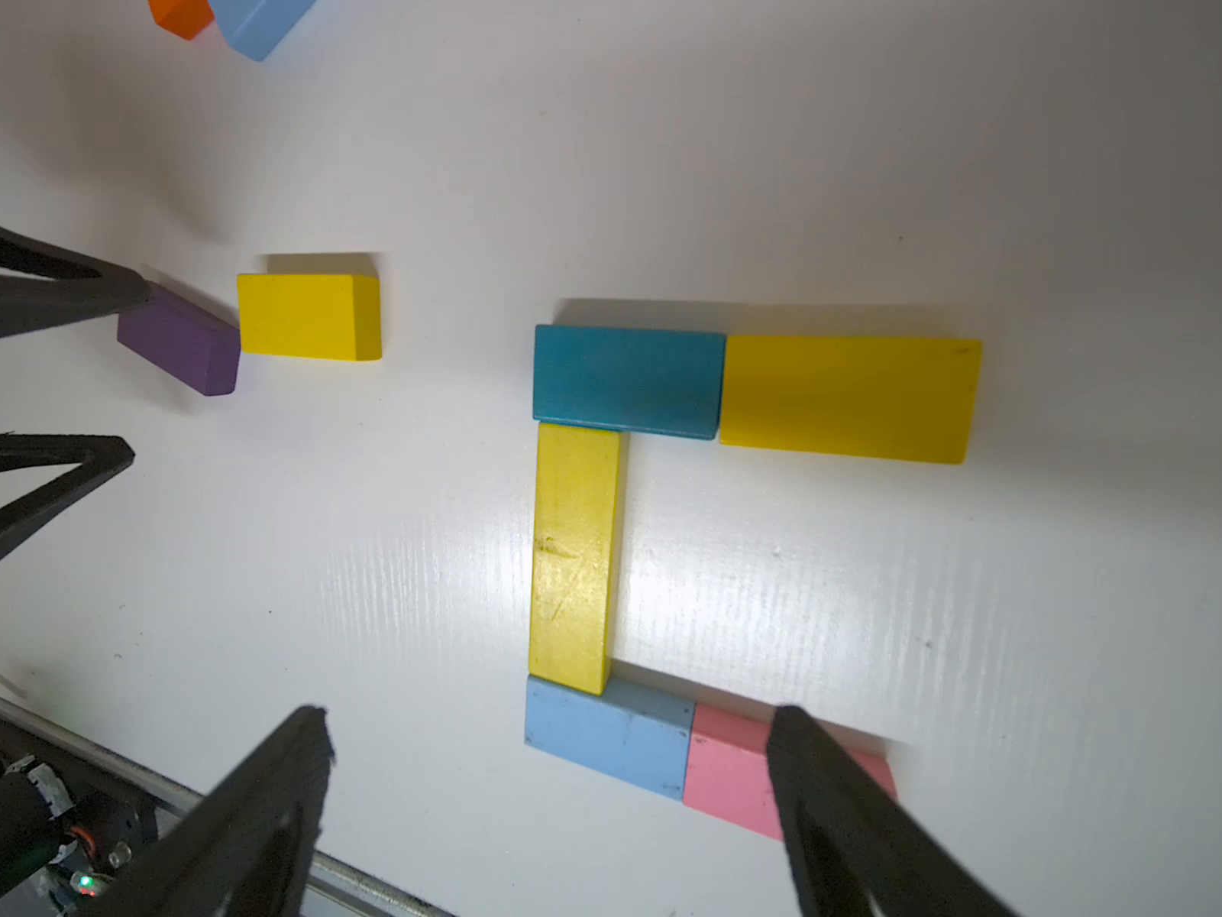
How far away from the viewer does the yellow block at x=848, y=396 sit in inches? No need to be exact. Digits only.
5
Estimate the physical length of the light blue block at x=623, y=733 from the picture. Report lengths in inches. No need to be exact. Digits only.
2
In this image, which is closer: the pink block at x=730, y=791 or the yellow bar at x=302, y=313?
pink block
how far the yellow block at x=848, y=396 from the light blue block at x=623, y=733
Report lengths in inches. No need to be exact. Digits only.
5
